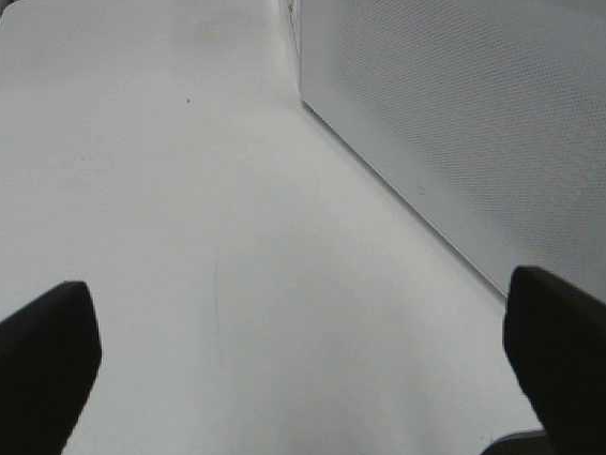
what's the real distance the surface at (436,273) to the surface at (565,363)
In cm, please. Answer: ~33.2 cm
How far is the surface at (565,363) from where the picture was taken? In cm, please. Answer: Roughly 10.1 cm.
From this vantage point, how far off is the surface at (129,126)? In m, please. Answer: Maybe 0.523 m.
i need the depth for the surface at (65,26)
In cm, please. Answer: Roughly 62.4 cm.
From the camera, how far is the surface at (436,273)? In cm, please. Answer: About 42.8 cm.
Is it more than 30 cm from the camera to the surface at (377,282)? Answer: yes
